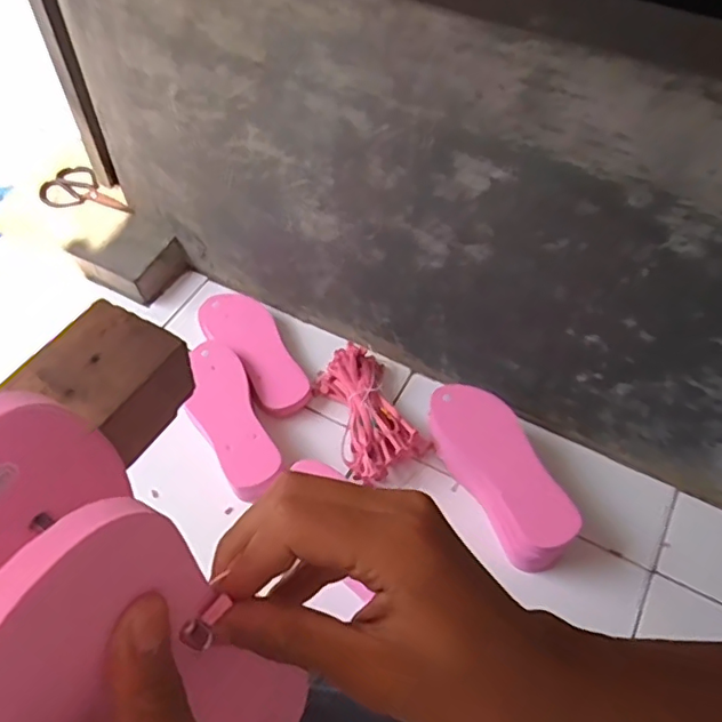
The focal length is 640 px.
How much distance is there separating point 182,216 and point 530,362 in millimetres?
571

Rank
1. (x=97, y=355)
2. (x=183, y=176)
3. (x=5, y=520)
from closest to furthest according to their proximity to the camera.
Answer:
(x=5, y=520) → (x=97, y=355) → (x=183, y=176)

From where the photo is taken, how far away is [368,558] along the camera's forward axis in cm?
20.9

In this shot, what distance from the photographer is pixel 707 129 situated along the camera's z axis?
52.8 cm

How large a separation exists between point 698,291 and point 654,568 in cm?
35.4

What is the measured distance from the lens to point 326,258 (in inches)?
35.51

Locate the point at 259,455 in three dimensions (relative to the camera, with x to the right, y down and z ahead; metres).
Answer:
(-0.131, 0.122, 0.831)

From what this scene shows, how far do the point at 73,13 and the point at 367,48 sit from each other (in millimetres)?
425

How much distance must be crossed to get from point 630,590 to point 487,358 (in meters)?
0.33

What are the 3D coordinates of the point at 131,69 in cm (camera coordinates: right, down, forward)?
(-29.8, -37.9, 83.5)

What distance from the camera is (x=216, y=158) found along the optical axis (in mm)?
870

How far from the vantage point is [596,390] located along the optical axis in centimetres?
79.8

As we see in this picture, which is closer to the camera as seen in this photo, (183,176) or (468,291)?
(468,291)

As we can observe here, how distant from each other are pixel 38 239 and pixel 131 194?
210 mm

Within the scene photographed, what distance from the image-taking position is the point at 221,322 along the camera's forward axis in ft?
3.23

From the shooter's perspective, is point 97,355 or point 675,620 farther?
point 675,620

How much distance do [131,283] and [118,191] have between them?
7.08 inches

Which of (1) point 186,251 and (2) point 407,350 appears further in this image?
(1) point 186,251

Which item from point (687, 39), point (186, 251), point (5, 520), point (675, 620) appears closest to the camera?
point (5, 520)

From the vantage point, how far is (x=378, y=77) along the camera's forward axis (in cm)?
66.1

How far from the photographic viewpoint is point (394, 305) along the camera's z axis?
0.90 meters

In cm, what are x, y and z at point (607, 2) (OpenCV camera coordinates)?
(22.7, -33.1, 59.3)

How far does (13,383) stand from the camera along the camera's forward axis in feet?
0.92
